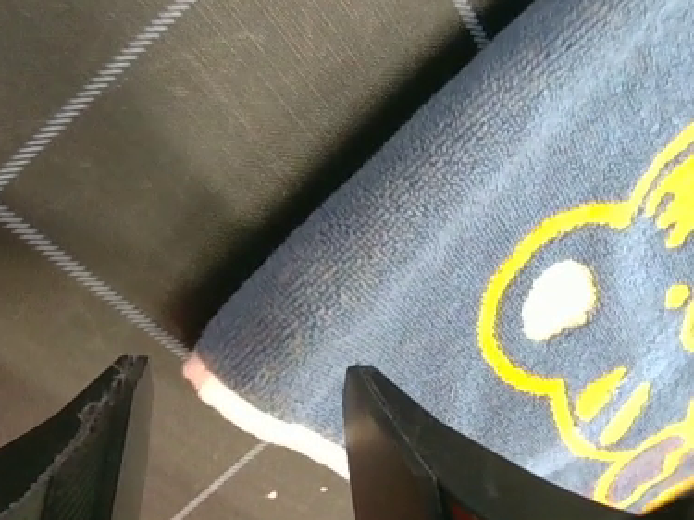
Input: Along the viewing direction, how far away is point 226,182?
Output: 16.5 centimeters.
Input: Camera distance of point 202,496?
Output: 21.2 centimeters.
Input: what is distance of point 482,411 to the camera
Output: 22.8 centimeters.
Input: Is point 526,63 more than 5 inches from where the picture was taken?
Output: Yes.
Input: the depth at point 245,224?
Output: 17.3 centimeters.
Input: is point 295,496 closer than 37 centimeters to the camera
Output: Yes.
